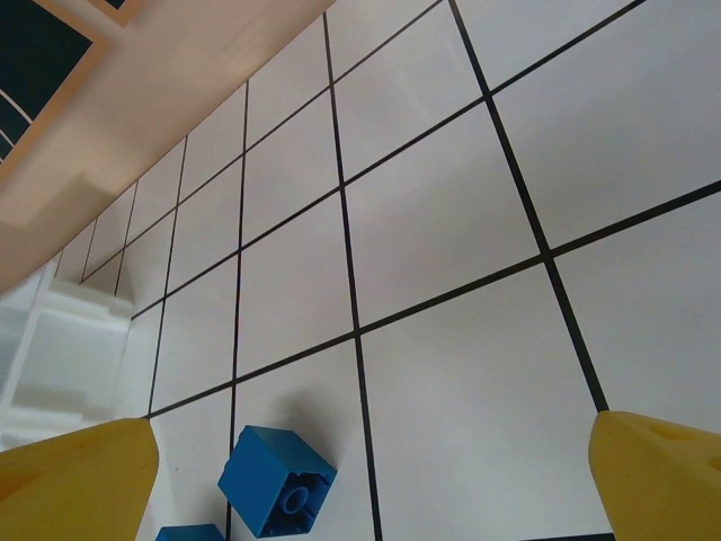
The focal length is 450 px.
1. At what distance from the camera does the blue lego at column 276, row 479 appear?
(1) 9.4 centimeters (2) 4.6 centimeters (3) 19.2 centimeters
(3) 19.2 centimeters
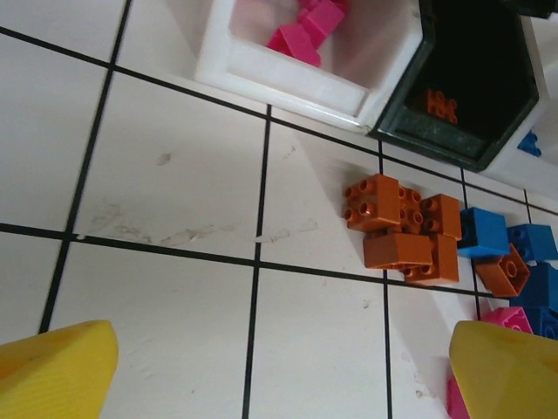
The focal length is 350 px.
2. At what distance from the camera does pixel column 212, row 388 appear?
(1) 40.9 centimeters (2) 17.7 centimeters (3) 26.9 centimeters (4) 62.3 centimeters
(2) 17.7 centimeters
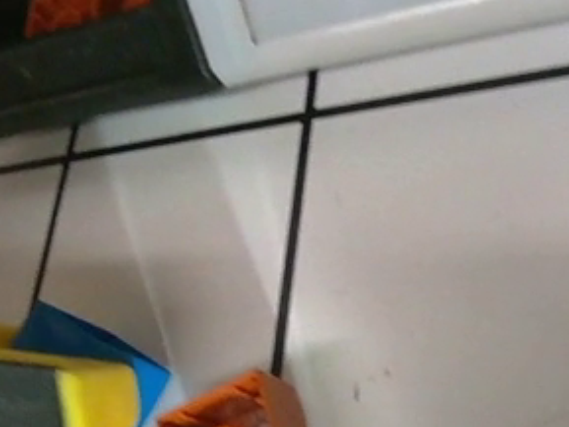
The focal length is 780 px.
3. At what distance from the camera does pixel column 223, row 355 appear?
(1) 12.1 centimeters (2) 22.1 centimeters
(2) 22.1 centimeters
